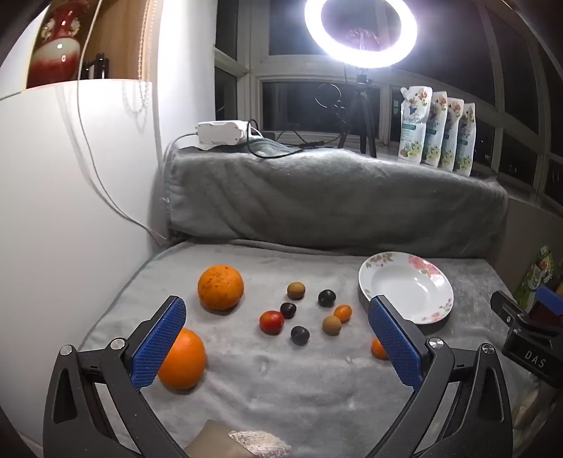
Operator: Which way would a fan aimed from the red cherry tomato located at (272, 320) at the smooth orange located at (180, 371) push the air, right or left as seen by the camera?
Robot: Left.
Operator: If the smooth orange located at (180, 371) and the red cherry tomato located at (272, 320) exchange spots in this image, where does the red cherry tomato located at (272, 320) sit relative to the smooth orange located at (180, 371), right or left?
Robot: Left.
